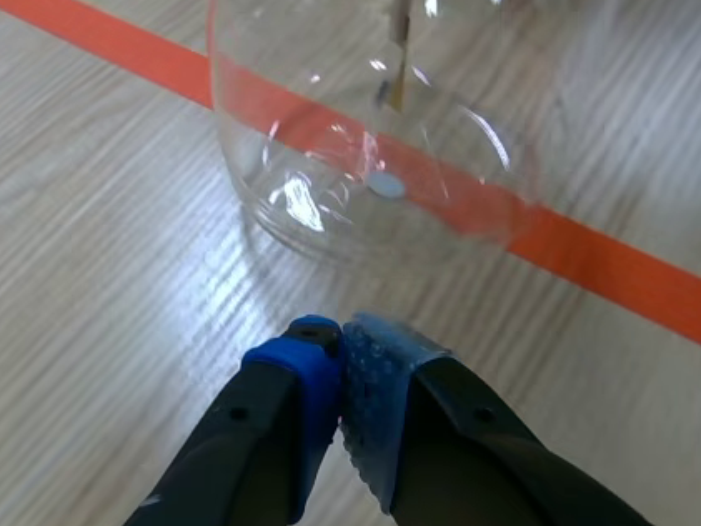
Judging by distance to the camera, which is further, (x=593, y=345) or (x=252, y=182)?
(x=252, y=182)

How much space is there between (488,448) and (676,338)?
97 millimetres

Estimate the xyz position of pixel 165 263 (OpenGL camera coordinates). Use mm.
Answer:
(-53, 0, -185)

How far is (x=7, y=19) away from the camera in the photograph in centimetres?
24.8

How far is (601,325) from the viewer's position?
17.6cm

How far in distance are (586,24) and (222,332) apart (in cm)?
17.1

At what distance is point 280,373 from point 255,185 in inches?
3.46

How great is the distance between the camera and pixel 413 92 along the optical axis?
224mm

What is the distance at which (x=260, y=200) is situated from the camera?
0.196 metres

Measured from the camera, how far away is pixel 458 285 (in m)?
0.183

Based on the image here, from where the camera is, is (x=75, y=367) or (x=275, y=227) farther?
(x=275, y=227)

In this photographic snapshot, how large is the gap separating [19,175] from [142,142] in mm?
41

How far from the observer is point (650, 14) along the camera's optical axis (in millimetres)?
248

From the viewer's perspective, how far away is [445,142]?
212 mm

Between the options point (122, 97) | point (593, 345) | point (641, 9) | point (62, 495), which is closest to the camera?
point (62, 495)

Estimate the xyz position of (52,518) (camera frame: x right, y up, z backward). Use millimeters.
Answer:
(-70, -60, -144)

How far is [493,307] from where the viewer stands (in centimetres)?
17.9

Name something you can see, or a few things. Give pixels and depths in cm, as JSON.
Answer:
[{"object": "flask", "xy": [413, 72], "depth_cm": 23.0}]
